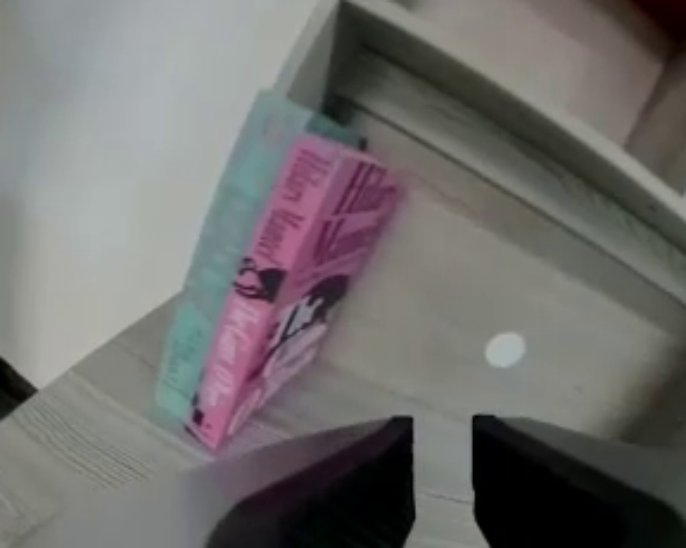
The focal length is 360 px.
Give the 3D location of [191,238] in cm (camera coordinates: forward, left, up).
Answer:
(42.6, 17.9, 4.0)

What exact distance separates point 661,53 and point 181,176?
571 mm

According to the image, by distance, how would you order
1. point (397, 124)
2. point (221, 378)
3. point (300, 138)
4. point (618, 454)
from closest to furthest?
point (618, 454) → point (300, 138) → point (221, 378) → point (397, 124)

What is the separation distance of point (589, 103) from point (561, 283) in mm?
210

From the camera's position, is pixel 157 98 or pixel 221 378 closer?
pixel 221 378

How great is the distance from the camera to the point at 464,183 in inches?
13.73

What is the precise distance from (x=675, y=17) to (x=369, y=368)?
1.786 feet

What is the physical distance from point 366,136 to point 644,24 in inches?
13.61

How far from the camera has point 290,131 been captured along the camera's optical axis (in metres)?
0.198

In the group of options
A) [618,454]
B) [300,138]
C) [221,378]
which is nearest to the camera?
[618,454]

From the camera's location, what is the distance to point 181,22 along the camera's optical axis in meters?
0.352

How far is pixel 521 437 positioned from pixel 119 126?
499 millimetres

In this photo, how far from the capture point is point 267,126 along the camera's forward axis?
0.661ft

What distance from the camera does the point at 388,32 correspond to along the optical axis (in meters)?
0.231

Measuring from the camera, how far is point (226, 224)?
22.3cm

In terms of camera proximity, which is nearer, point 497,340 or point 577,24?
point 577,24

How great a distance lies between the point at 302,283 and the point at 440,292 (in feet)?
0.652

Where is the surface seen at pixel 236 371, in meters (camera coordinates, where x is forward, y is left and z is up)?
(0.244, 0.072, -0.065)

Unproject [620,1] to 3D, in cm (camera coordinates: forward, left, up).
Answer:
(25.0, -28.5, 30.4)

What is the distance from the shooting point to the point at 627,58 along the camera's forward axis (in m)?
0.270

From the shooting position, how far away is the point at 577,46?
11.00 inches

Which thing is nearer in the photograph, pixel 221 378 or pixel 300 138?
pixel 300 138

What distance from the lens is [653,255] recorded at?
317 mm
